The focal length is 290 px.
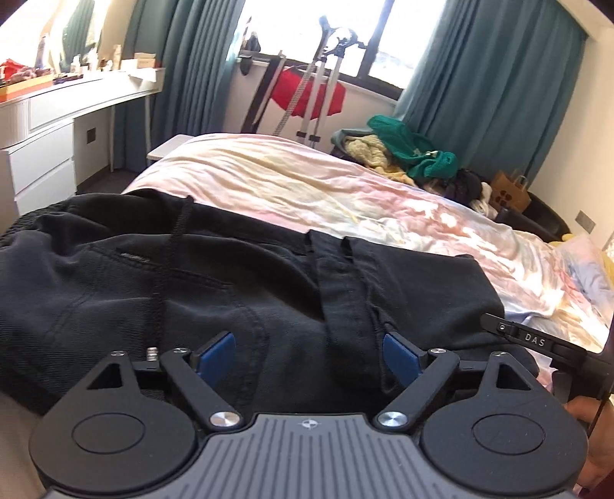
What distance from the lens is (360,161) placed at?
1.481 metres

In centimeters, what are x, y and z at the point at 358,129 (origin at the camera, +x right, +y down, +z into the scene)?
(29.6, -85.7, 160.6)

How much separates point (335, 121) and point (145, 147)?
50.76 inches

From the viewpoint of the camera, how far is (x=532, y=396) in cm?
5.6

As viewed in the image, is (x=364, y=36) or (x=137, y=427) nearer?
(x=137, y=427)

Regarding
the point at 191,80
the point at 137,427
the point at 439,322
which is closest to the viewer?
the point at 137,427

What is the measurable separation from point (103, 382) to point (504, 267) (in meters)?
0.812

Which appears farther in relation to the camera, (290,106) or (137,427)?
(290,106)

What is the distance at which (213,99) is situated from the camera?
1.464m

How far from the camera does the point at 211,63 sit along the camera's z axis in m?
1.324

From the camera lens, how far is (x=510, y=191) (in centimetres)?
156.0

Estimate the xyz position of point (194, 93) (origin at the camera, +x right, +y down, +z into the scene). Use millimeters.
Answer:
(-725, -1091, 1441)

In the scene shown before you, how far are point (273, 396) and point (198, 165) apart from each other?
0.454m

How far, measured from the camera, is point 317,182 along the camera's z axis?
0.585 m

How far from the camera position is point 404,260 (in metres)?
0.352

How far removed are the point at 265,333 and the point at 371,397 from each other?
96 millimetres

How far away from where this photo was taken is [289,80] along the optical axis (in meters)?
1.171

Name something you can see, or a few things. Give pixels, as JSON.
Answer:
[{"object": "white dresser", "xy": [58, 127]}]
